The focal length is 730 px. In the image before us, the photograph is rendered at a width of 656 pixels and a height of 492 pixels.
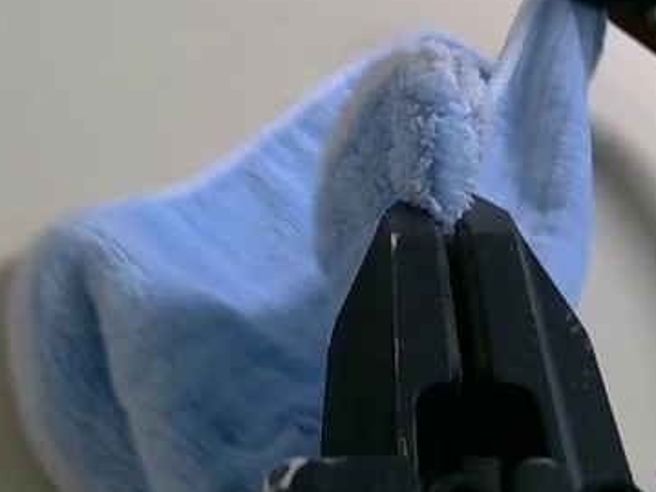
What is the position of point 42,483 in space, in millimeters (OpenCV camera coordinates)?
(-67, 56, 182)

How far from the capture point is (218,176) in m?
0.275

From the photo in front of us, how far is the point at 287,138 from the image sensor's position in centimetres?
30.9

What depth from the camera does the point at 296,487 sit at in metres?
0.066

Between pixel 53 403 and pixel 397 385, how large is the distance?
126 millimetres

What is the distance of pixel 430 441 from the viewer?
0.085 m

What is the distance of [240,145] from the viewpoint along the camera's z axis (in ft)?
0.983

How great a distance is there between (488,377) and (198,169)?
20.8 cm

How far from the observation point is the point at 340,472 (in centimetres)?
6.7

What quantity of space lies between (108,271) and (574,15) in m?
0.357

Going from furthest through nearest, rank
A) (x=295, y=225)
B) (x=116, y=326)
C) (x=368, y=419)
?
1. (x=295, y=225)
2. (x=116, y=326)
3. (x=368, y=419)

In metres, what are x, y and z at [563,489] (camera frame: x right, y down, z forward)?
(0.021, 0.022, 0.066)

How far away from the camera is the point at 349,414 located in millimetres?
84

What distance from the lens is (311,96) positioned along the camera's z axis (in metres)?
0.342

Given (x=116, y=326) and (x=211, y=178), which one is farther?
(x=211, y=178)

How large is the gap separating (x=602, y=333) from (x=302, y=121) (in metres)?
0.168

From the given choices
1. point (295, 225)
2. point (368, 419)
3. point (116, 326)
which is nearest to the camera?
point (368, 419)

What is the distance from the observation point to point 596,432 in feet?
0.263

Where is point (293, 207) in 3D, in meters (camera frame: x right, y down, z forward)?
(-0.013, -0.015, 0.279)

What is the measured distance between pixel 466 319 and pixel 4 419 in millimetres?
136

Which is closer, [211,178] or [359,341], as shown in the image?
[359,341]
